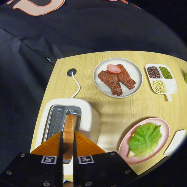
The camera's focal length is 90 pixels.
[request] Out of the point at (64, 34) and the toaster at pixel (87, 120), which is closer in? Answer in JSON.
[reply] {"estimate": "toaster at pixel (87, 120)"}
[request] How far into the scene is the point at (106, 40), counting from the camera, in centimetres? Answer in JSON.
[reply] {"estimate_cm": 47}
[request] i need the depth for the table at pixel (137, 106)
Report lengths in centimetres. Answer in JSON.
[reply] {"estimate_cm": 30}
[request] Estimate depth: the point at (15, 50). Report lengths in centimetres. Answer in JSON.
[reply] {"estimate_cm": 41}
